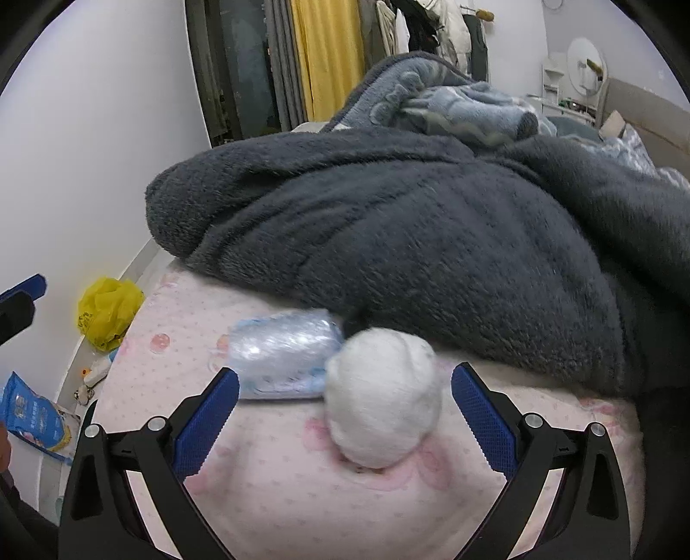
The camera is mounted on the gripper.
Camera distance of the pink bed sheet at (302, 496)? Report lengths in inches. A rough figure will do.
Around 4 inches
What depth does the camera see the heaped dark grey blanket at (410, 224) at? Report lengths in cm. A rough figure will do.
Around 17 centimeters
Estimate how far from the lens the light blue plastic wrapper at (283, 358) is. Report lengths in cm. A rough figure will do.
Around 13 centimeters
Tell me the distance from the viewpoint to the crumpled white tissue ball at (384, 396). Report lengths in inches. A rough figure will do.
Around 4 inches
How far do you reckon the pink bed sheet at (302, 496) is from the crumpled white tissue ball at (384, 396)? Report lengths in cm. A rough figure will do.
Around 7 centimeters
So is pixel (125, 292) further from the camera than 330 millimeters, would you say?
Yes
